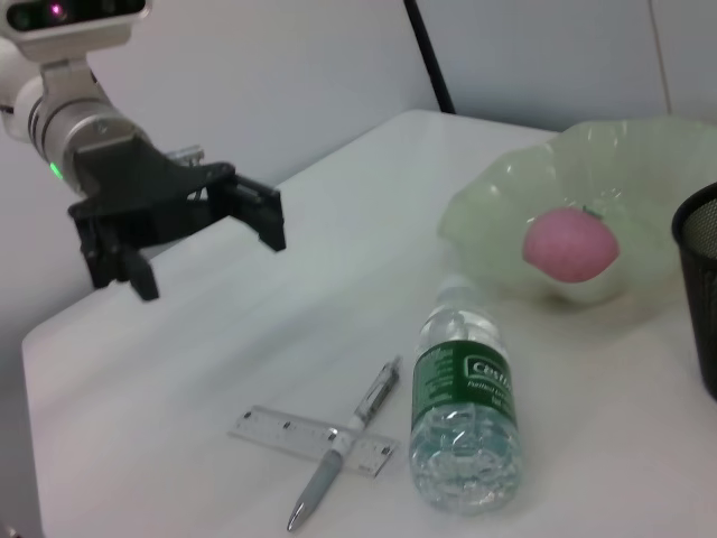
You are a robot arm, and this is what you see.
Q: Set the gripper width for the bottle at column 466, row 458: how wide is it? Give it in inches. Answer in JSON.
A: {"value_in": 2.2}
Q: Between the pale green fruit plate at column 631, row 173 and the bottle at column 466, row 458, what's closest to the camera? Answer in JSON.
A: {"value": "bottle"}
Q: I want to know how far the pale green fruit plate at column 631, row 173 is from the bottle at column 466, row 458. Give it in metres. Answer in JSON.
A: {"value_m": 0.319}
